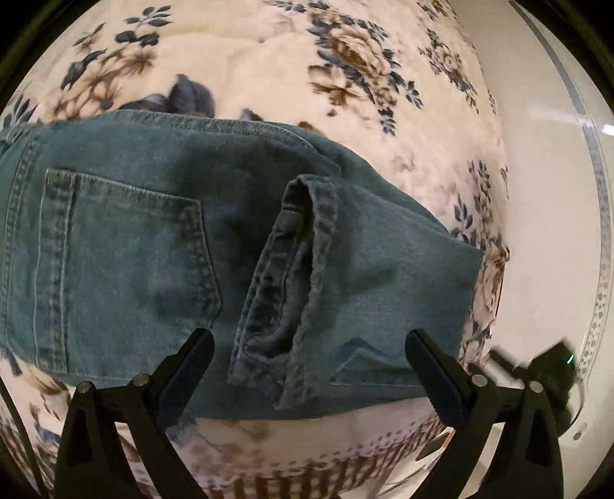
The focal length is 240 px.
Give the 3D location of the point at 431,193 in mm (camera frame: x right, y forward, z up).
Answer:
(158, 266, 86)

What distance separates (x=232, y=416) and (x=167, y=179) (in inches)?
7.50

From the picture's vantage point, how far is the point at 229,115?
6.15 inches

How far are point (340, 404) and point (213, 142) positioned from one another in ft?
0.809

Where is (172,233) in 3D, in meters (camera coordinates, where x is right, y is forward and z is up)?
(-0.087, 0.132, 0.017)

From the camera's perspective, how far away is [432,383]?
80mm

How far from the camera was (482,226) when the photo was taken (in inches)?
13.97

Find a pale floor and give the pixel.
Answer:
(553,192)

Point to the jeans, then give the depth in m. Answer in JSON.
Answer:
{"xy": [161, 246], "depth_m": 0.130}

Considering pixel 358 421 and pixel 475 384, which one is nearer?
pixel 475 384

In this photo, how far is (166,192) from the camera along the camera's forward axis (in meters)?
0.124

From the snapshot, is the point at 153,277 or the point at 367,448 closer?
the point at 153,277

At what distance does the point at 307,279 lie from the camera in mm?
152

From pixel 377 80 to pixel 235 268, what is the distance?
27.1 centimetres

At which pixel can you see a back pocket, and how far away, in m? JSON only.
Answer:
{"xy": [123, 246], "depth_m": 0.117}

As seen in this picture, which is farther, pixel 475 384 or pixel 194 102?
pixel 194 102

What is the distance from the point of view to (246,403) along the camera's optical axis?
0.167 metres

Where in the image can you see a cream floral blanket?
(269, 50)

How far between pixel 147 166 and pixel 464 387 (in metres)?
0.191

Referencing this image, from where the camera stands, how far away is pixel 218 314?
0.500ft

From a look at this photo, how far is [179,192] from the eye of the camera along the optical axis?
12.8 centimetres
